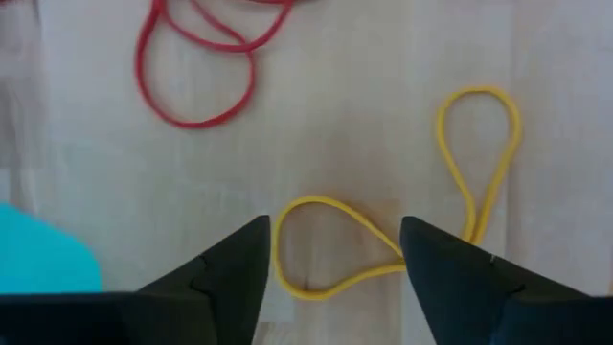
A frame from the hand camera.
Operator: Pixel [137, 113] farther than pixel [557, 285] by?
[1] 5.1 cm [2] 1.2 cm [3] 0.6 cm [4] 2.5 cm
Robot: 1
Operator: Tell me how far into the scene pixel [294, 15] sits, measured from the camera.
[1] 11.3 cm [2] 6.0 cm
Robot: 1
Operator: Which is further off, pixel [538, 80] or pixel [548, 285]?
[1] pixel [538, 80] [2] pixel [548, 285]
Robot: 1
